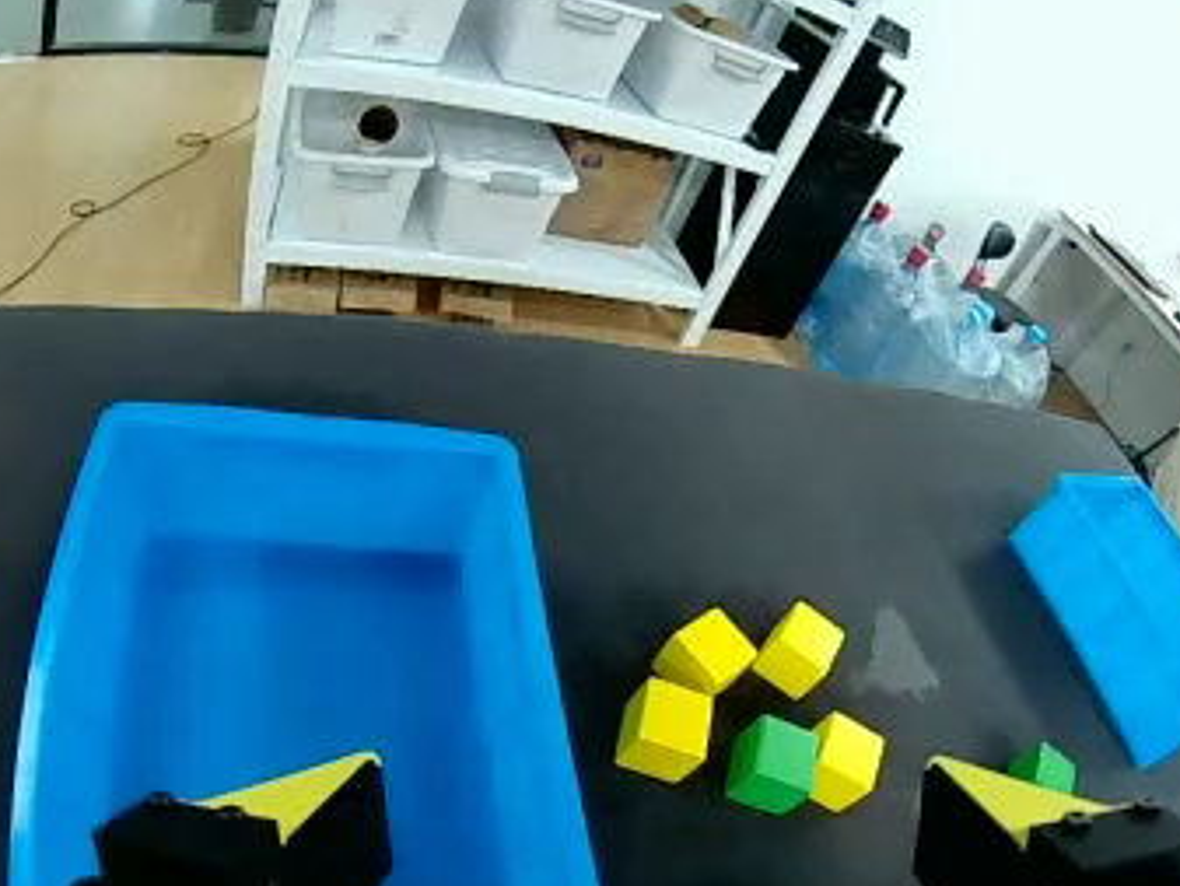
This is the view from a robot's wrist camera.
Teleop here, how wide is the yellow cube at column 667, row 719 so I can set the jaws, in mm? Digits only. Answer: 36
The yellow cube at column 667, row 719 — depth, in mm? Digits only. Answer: 290
